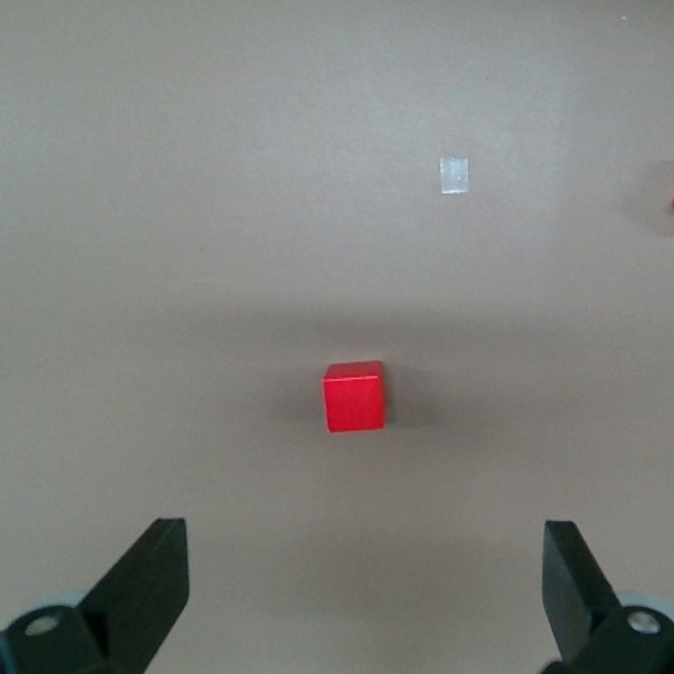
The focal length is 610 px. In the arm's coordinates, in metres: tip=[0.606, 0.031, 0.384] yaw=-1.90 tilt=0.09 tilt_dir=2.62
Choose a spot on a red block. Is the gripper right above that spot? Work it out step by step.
Red block: pixel (354, 384)
Where the gripper would land: (402, 298)
Gap right in the picture: about -0.040 m
Gap up in the picture: about -0.066 m
Picture right, in the arm's axes = (cos(yaw), sin(yaw)) = (cos(-1.90), sin(-1.90)) = (-0.323, -0.946)
Picture up, in the arm's axes = (-sin(yaw), cos(yaw)) = (0.946, -0.323)
Move = gap right * picture right + gap up * picture up = -0.040 * (-0.323, -0.946) + (-0.066) * (0.946, -0.323) = (-0.050, 0.059) m
Target = tip + move = (0.606, 0.031) + (-0.050, 0.059) = (0.556, 0.090) m
Distance to move = sqrt((-0.050)^2 + 0.059^2) = 0.077 m
Lined up (within 0.02 m)? 0.077 >= 0.02, so no
